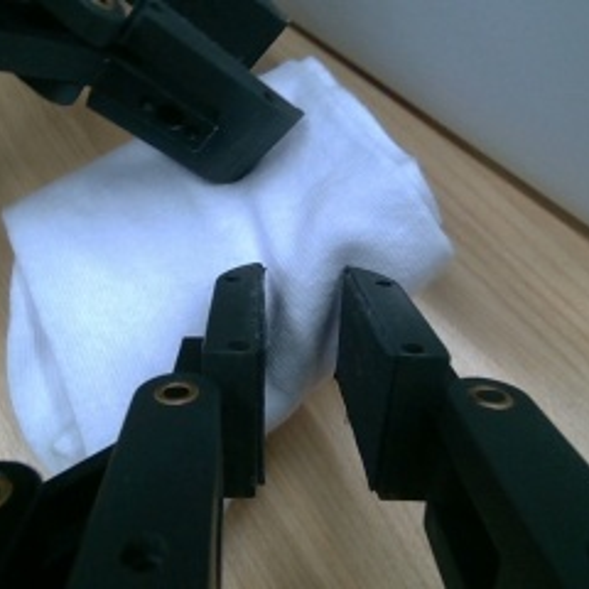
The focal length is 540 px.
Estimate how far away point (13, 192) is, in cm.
16.4
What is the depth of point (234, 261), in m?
0.117
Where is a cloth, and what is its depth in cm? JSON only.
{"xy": [128, 236], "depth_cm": 13.8}
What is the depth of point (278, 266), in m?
0.112
